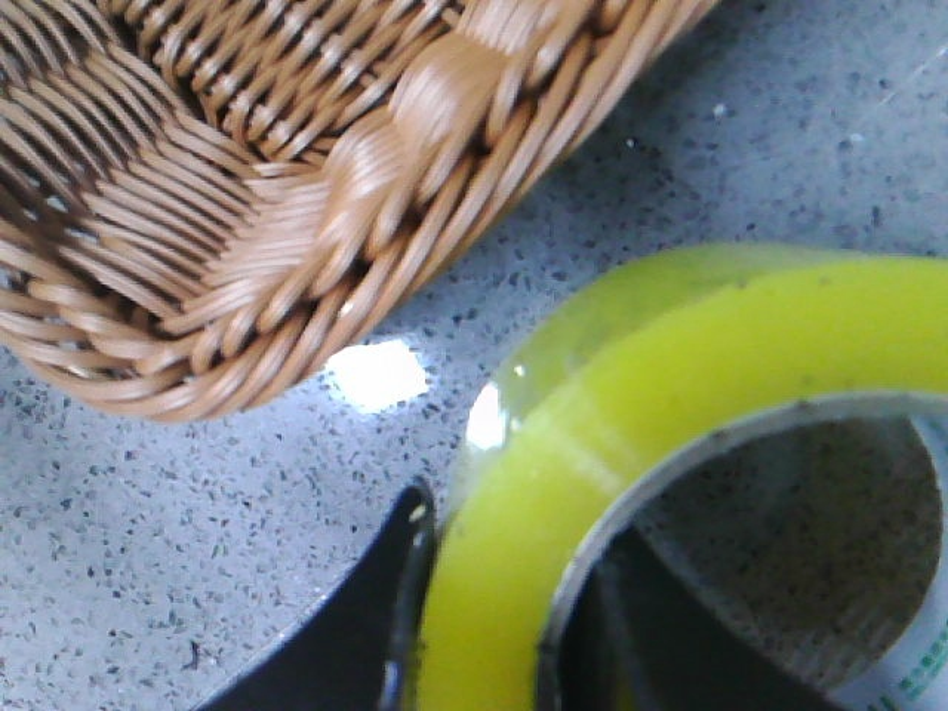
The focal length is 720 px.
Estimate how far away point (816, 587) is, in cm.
17.2
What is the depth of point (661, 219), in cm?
17.0
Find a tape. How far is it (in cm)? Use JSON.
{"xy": [673, 356], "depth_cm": 7.7}
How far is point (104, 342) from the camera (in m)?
0.111
